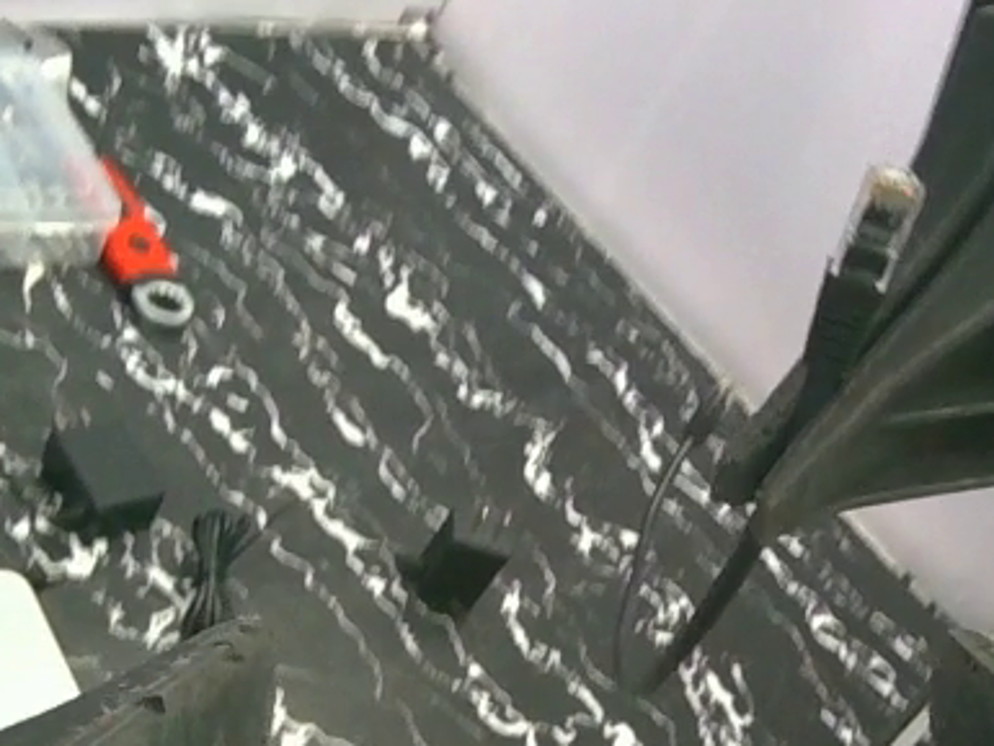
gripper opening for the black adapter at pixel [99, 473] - 0.054 m.
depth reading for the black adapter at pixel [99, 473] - 0.515 m.
